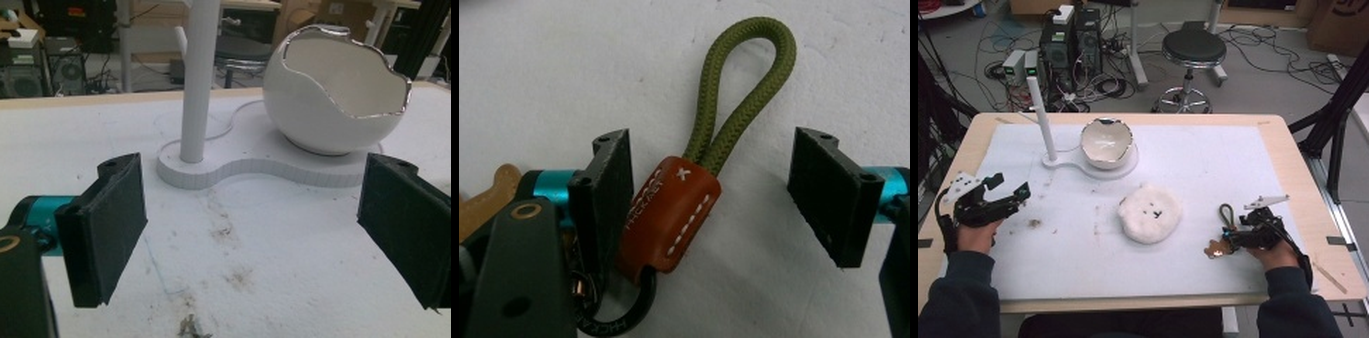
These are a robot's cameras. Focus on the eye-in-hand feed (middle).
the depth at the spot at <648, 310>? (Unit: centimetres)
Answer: roughly 9 centimetres
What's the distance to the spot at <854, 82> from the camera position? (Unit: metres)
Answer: roughly 0.12 metres
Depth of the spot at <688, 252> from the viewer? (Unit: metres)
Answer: roughly 0.10 metres
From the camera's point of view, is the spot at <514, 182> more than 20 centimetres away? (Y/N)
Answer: N
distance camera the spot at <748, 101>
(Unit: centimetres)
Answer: roughly 11 centimetres
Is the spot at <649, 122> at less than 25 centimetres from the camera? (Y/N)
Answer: Y
